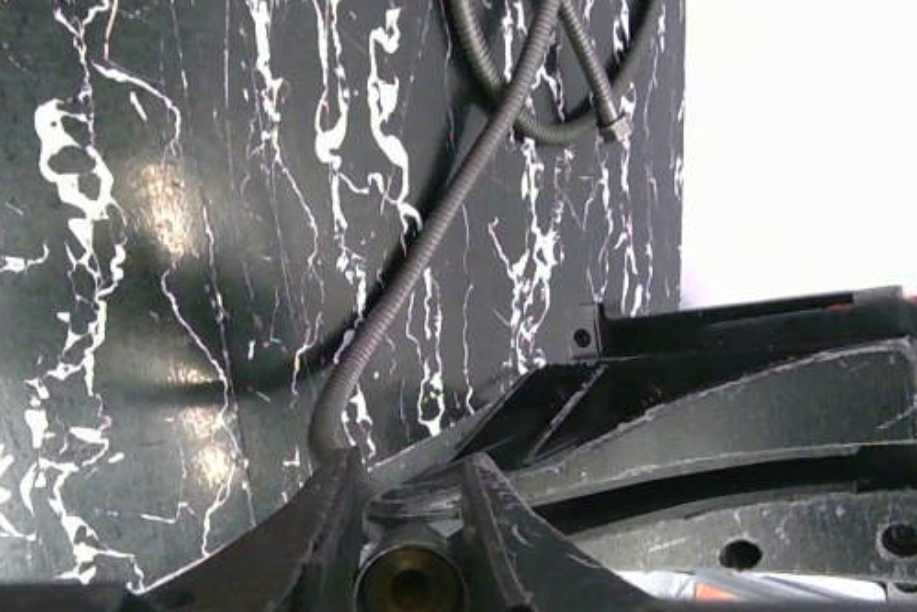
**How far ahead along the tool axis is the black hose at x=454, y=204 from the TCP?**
262 millimeters

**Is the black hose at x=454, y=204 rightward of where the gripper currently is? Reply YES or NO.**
YES

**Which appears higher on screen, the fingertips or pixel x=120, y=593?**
the fingertips

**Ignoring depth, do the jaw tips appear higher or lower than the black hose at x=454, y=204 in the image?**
lower

